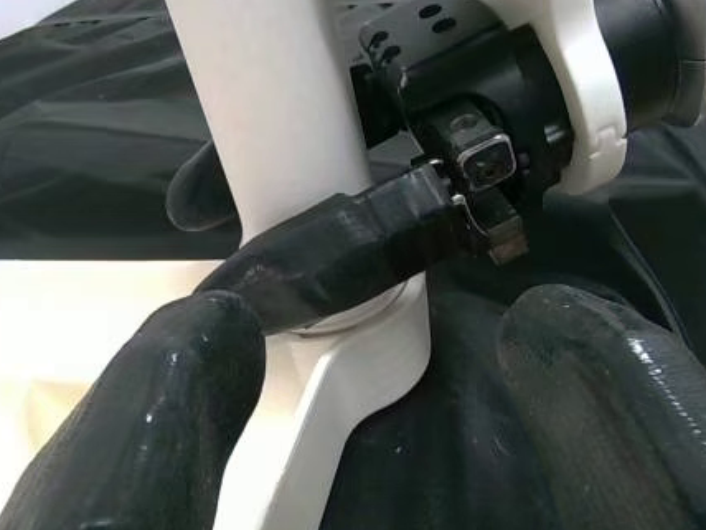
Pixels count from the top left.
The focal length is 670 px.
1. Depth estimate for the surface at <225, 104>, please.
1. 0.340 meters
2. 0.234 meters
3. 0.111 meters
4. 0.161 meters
4
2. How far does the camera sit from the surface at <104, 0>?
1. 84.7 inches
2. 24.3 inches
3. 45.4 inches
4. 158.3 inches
2
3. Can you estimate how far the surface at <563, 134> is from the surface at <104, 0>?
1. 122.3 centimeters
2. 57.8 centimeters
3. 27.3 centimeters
2
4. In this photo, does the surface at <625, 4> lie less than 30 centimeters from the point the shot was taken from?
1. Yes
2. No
1
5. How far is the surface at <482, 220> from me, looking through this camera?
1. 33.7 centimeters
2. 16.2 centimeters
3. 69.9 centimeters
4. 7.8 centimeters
2
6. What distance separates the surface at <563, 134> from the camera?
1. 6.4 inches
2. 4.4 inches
1
